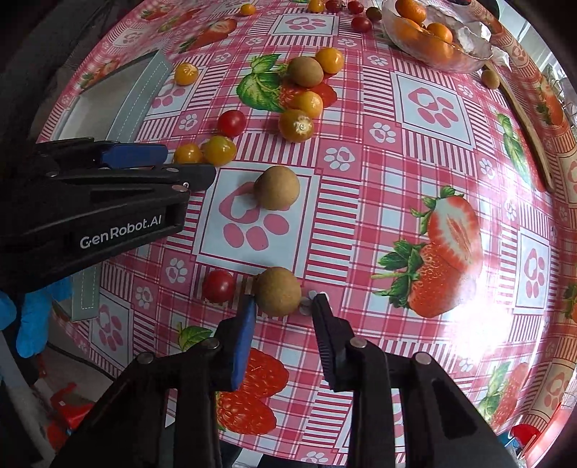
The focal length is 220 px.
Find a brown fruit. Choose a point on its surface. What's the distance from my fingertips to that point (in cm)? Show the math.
Where the fingertips would meet: pixel (284, 306), depth ~ 12.9 cm
Brown fruit: pixel (277, 286), depth ~ 11.4 cm
Forward = object depth - fingertip depth = 11.4 - 12.9 = -1.5 cm
Right of the fingertips ~ -0.4 cm
Down from the fingertips ~ -1.5 cm
Straight-line distance = sqrt(forward**2 + right**2 + down**2) = sqrt((-1.5)**2 + (-0.4)**2 + (-1.5)**2) = 2.2 cm
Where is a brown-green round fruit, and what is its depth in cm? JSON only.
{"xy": [303, 70], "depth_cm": 12.5}
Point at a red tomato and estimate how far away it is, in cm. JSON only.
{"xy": [231, 124], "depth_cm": 13.4}
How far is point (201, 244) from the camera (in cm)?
14.3
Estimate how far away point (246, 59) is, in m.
0.158
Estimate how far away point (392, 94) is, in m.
0.132
